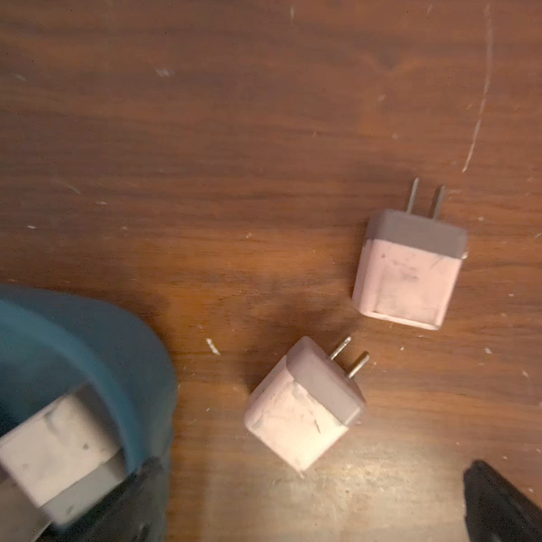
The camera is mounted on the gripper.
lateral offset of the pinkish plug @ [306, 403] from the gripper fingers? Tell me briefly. Probably 0.002 meters to the left.
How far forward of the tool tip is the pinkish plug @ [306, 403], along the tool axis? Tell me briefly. About 0.034 meters.
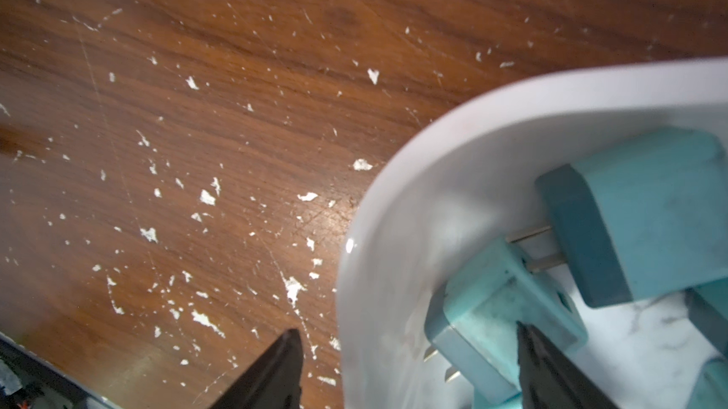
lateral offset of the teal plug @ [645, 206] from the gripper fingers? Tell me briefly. Probably 0.071 meters to the right.
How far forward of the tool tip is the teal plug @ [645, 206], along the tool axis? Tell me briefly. About 0.007 meters.
